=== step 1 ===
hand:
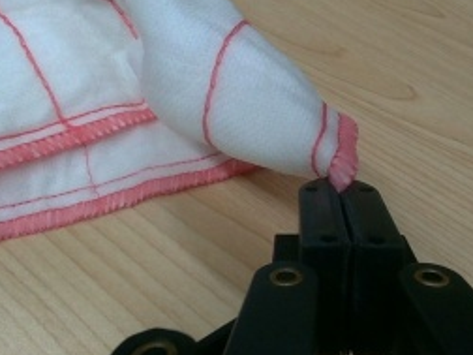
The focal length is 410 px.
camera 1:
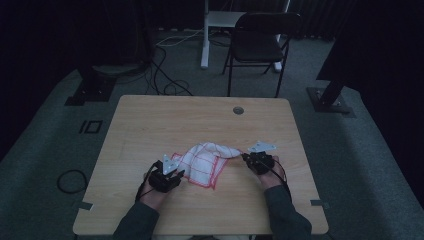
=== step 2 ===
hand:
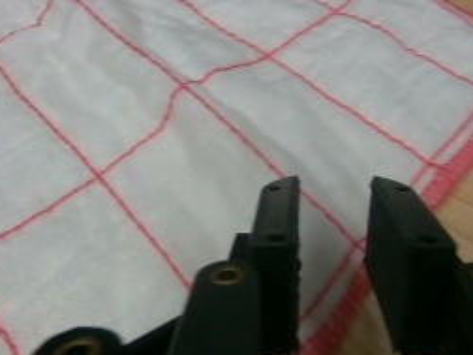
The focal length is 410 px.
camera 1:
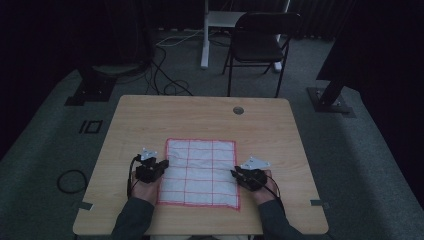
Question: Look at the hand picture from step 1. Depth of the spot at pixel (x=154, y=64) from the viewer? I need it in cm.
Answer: 14 centimeters

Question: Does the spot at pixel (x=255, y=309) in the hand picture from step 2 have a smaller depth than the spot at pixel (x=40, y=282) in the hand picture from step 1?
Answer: yes

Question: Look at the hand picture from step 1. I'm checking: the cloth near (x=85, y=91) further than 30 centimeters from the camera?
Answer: no

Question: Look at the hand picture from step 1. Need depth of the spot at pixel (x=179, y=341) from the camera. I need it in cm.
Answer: 6 centimeters

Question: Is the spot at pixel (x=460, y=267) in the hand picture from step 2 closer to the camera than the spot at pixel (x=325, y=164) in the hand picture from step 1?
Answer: yes

